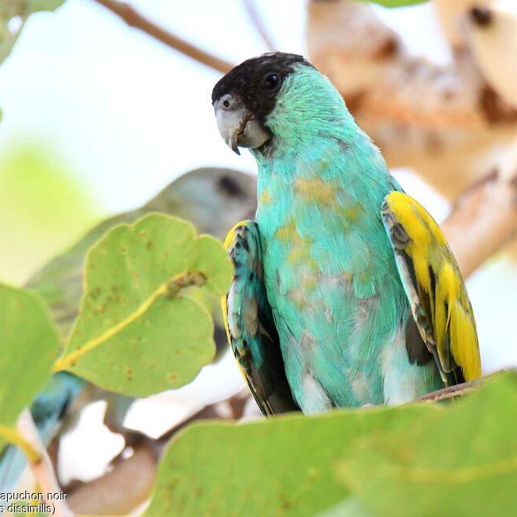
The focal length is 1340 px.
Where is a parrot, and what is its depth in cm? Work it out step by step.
Pixel: (334, 257)
Opposite edges: (258, 57), (387, 404)
Size in pixels = √((387 − 258)² + (404 − 57)²) = 370 px
Physical size ≈ 13.5 cm
Depth = focal length × physical size ÷ size in pixels = 1340 × 13.5 ÷ 370 = 48.9 cm
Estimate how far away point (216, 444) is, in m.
0.29
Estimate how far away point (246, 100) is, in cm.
51.3
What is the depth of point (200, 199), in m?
0.66
